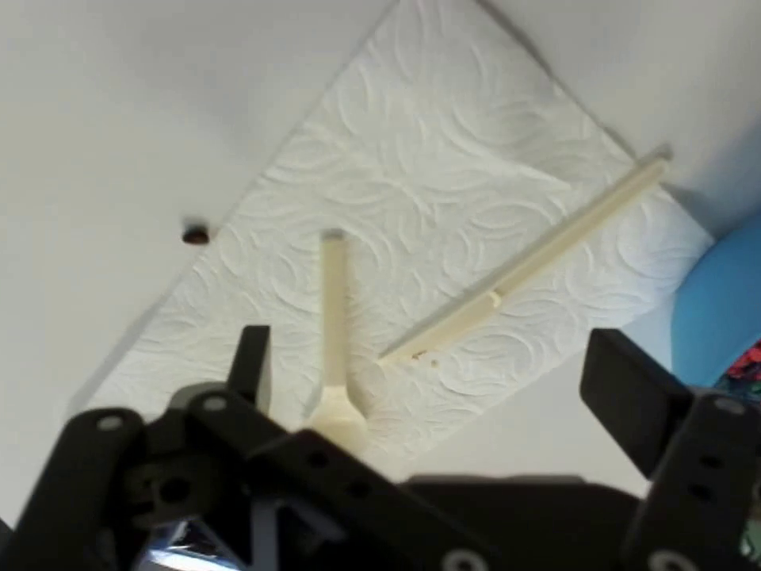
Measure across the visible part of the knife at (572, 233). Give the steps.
Actual span ≈ 13.9 cm
Opposite edges: (400, 359), (667, 165)
Span in the image = √((667 - 400)² + (359 - 165)²) = 330 px
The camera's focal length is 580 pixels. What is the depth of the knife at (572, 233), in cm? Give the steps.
Depth = focal length × actual span / span in the image = 580 × 13.9 / 330 = 24.4 cm
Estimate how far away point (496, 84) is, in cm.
19.9
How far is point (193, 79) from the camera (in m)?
0.19
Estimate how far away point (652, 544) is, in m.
0.07
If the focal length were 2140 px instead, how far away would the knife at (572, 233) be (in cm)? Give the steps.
Depth = focal length × actual span / span in the image = 2140 × 13.9 / 330 = 90.1 cm
